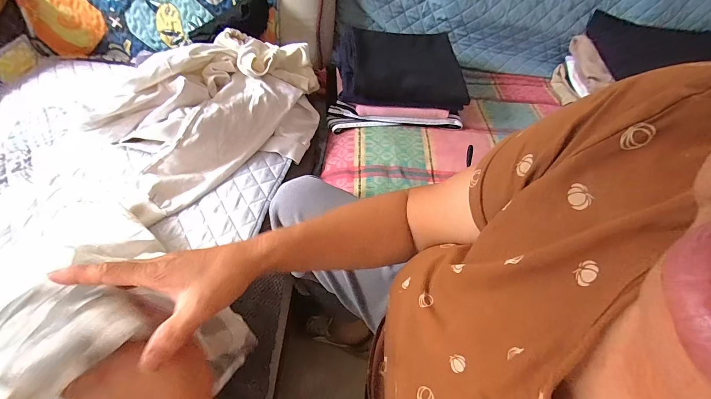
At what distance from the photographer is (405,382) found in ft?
0.931

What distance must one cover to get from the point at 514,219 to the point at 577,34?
969mm

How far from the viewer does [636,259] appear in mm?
164

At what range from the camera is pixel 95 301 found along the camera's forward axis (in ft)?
0.890

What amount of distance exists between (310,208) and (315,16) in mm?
569

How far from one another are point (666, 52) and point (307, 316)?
1.267 m

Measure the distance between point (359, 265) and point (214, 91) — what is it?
476 millimetres

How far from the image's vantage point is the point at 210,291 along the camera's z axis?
27.2 cm

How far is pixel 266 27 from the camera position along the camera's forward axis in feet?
2.596

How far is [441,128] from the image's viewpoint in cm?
74.5

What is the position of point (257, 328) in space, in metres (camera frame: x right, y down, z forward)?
(-0.147, 0.194, 0.469)

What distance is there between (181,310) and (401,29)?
0.879 metres

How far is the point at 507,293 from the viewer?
23.3 cm

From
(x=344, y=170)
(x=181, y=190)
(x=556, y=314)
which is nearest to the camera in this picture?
(x=556, y=314)

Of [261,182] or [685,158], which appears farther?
[261,182]

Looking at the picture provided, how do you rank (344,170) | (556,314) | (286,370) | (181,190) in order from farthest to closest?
(286,370)
(344,170)
(181,190)
(556,314)

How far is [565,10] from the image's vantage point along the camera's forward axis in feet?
2.816

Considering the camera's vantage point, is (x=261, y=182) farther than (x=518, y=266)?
Yes

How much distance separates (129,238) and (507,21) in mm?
1027

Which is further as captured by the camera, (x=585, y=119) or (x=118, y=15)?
(x=118, y=15)

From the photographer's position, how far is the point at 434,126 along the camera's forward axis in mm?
744

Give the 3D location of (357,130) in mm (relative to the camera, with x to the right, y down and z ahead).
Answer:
(4, -164, 742)

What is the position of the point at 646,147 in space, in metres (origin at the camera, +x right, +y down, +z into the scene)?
(0.163, -0.029, 0.174)
